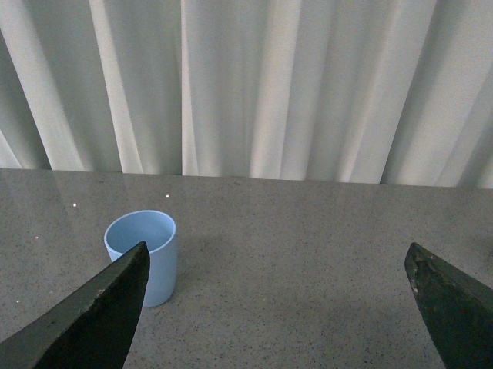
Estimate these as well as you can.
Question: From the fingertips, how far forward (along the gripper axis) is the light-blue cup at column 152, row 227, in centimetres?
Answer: 23.9 centimetres or so.

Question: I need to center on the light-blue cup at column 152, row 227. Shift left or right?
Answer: I'd say left.

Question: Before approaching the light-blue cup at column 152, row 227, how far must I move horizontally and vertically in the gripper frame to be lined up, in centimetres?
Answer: The gripper should go 12.8 centimetres left and 17.0 centimetres down.

